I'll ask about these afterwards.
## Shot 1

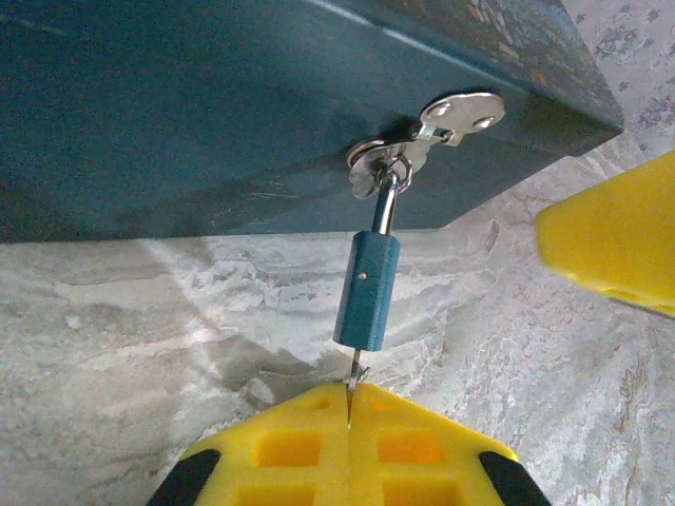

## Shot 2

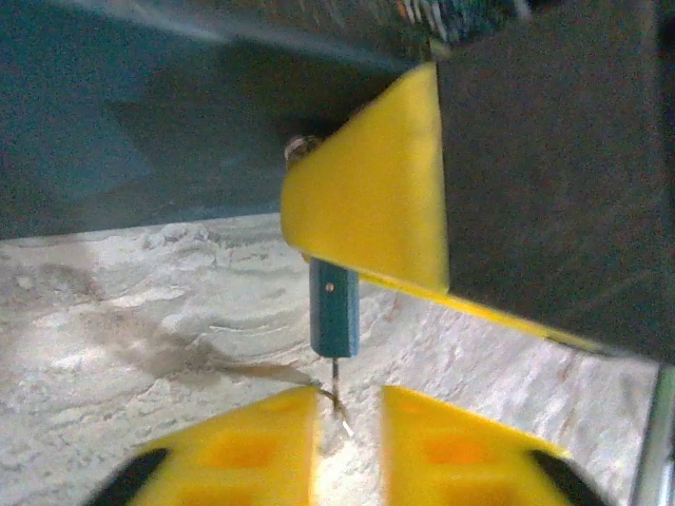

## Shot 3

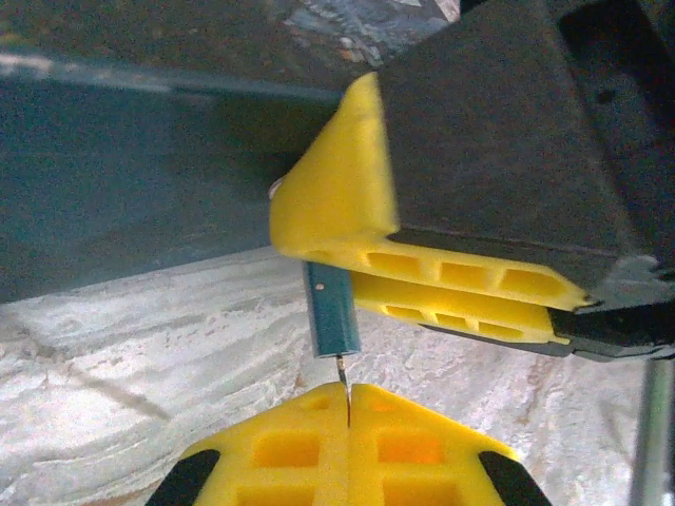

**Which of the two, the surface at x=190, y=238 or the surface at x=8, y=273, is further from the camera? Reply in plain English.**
The surface at x=190, y=238 is further.

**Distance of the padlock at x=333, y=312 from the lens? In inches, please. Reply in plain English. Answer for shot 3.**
About 3.6 inches.

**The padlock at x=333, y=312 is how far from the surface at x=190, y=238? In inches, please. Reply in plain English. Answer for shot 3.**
It's about 2.0 inches.

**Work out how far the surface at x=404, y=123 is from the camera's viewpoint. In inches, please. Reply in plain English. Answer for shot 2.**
About 2.6 inches from the camera.

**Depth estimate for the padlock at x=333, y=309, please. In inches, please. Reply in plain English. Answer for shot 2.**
Roughly 3.4 inches from the viewpoint.

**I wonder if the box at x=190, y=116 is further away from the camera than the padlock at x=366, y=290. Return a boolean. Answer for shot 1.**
false

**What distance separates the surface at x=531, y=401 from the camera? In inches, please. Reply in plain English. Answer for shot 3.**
Its depth is about 8.4 inches.

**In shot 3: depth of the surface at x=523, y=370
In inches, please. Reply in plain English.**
Roughly 8.7 inches.

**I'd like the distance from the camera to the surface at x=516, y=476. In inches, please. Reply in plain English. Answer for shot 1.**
That's 2.2 inches.

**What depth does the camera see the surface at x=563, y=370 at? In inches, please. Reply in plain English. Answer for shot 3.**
About 9.6 inches.

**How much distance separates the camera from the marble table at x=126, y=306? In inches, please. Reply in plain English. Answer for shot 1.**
That's 3.6 inches.

